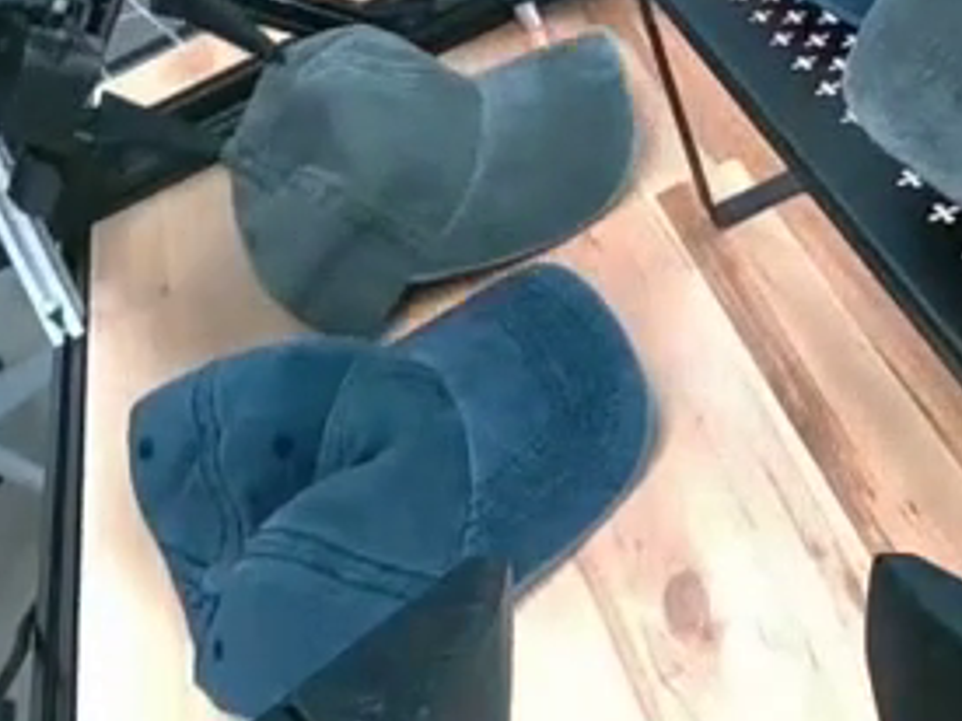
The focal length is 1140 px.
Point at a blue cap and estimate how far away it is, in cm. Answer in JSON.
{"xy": [348, 460], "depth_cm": 44.8}
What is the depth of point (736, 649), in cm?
39.0
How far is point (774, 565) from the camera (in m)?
0.41
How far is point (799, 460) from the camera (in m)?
0.43
